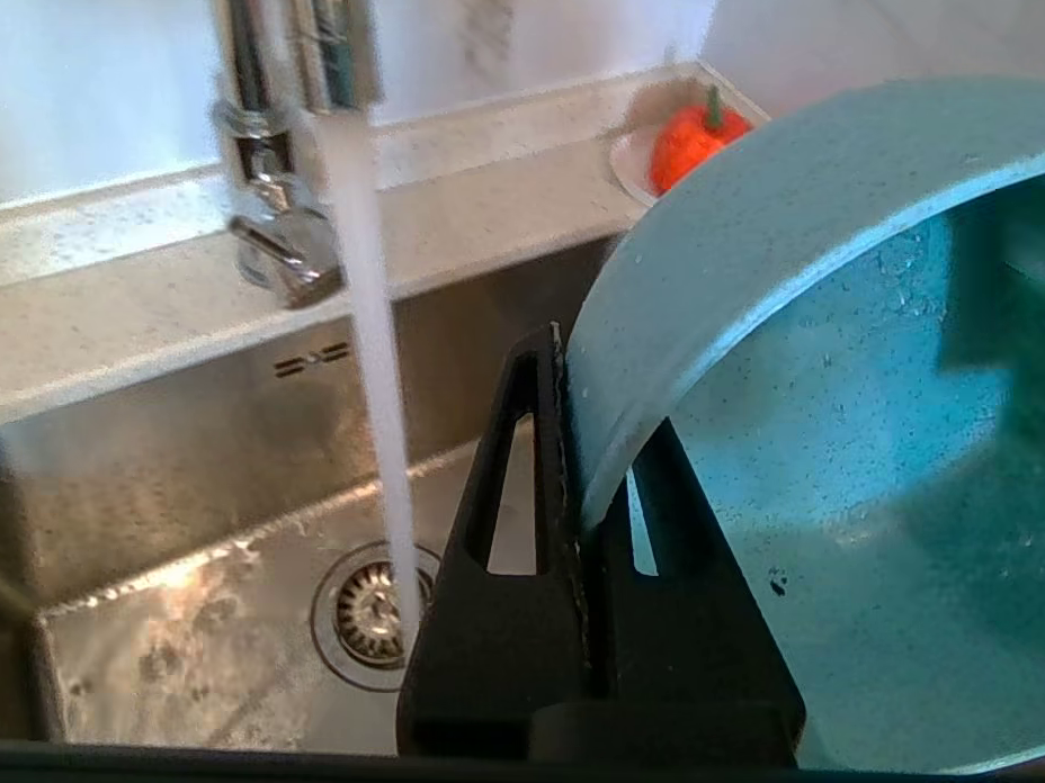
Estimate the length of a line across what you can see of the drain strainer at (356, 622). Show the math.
Physical size ≈ 10.2 cm
Endpoints: (343, 555), (369, 689)
Size in pixels = √((369 - 343)² + (689 - 555)²) = 136 px
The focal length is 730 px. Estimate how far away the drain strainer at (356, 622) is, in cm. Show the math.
Depth = focal length · physical size / size in pixels = 730 · 10.2 / 136 = 54.7 cm
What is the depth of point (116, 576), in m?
0.537
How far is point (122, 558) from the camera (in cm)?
52.5
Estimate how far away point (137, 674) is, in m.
0.511
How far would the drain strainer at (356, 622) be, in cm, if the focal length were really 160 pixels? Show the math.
Depth = focal length · physical size / size in pixels = 160 · 10.2 / 136 = 12.0 cm
